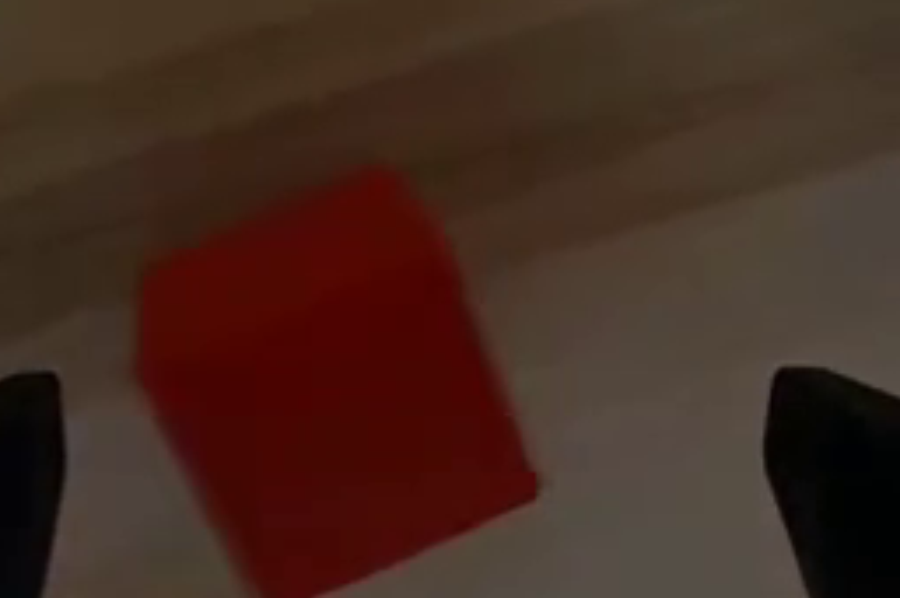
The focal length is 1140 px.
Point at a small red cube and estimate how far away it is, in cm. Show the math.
Pixel: (330, 382)
Edges: (176, 455), (475, 318)
Size in the image = √((475 - 176)² + (455 - 318)²) = 329 px
True size ≈ 2.9 cm
Depth = focal length · true size / size in the image = 1140 · 2.9 / 329 = 10.0 cm
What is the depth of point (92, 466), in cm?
12.9
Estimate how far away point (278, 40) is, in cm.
11.9
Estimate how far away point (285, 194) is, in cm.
12.4
